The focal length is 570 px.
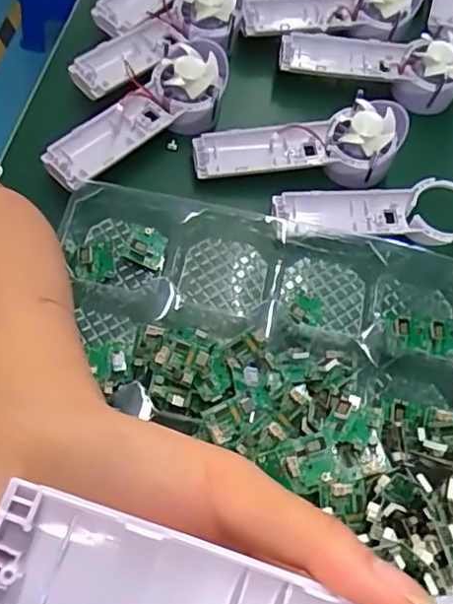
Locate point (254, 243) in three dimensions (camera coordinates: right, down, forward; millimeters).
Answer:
(22, -46, 454)

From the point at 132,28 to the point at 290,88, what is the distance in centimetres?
15.4

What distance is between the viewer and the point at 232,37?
1.779ft

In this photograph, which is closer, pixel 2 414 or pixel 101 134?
pixel 2 414

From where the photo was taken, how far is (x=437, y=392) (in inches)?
16.83

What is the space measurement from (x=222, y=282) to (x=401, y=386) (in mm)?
156

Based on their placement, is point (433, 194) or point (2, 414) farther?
point (433, 194)

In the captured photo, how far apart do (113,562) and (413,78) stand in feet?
1.678

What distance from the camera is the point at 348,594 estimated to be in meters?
0.148

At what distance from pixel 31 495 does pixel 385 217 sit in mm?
407

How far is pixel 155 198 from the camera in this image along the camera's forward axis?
0.429 metres

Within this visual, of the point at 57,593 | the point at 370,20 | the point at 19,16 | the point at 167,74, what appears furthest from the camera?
the point at 19,16

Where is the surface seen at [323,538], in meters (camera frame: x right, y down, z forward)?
(0.026, 0.064, 0.152)

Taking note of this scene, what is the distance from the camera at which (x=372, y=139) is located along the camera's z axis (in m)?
0.470

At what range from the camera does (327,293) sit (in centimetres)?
44.6

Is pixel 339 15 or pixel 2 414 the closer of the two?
pixel 2 414

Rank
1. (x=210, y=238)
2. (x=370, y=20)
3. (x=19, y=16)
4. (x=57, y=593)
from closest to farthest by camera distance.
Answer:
(x=57, y=593), (x=210, y=238), (x=370, y=20), (x=19, y=16)

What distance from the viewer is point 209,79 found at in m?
0.476

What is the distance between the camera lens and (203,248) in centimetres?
44.6

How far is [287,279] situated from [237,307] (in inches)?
1.85

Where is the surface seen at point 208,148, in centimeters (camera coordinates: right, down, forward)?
(-1.6, -13.0, 48.5)

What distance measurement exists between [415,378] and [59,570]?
336mm

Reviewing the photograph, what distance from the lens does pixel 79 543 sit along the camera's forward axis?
0.481 ft
